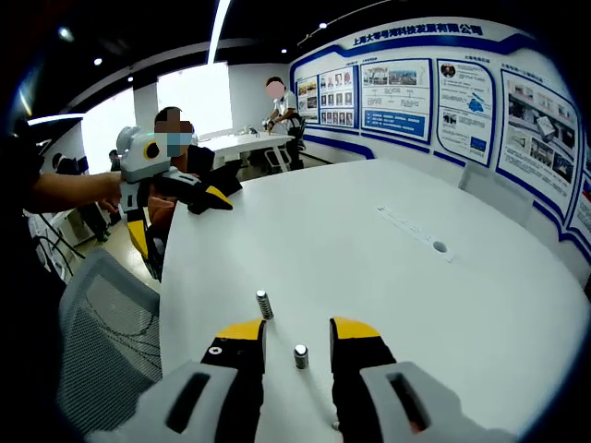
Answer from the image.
pixel (x=306, y=88) depth (m): 3.34
pixel (x=450, y=129) camera depth (m): 1.35
camera range to pixel (x=173, y=87) (m): 2.76
camera depth of pixel (x=420, y=141) (m): 1.76
viewer distance to pixel (x=202, y=375) (m): 0.05
